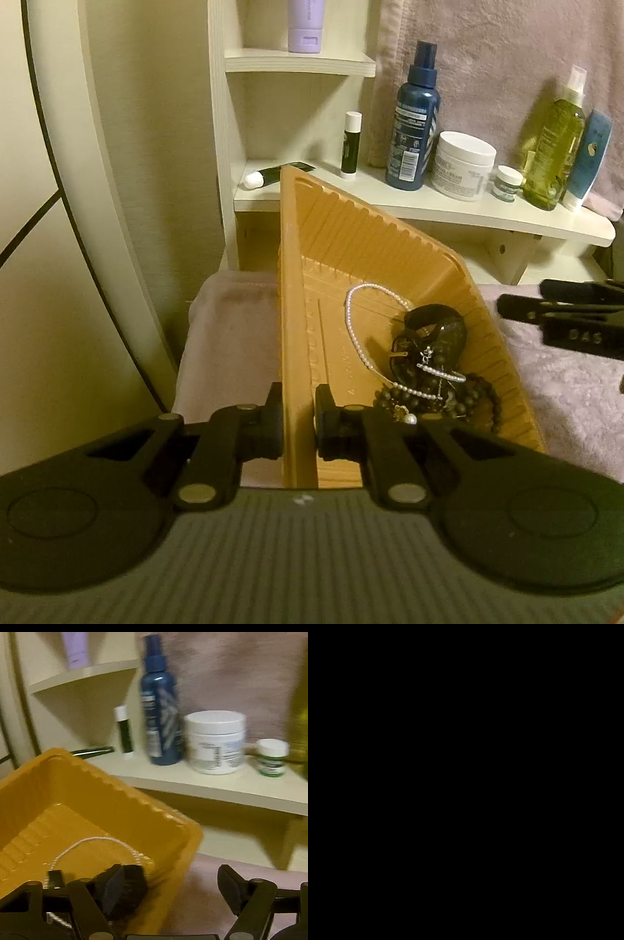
If I drew a straight line from the tray at 11,795 to the watch at 133,885, how long would it be? Use inches. Roughly is fine.
Answer:
The segment joining the tray at 11,795 and the watch at 133,885 has a length of 6in.
Which is nearer to us in this shot, the watch at 133,885 or the tray at 11,795?
Answer:
In the comparison between the watch at 133,885 and the tray at 11,795, the closer to the camera is the watch.
what is distance between the spot at 249,766 and the spot at 219,783
Use inches. Roughly is fine.
Answer:
Between the spot at 249,766 and the spot at 219,783, the distance is 2in.
Estimate depth: the spot at 262,857. Use inches. Roughly is fine.
Answer:
Judging by eye, the spot at 262,857 is 10in from the camera.
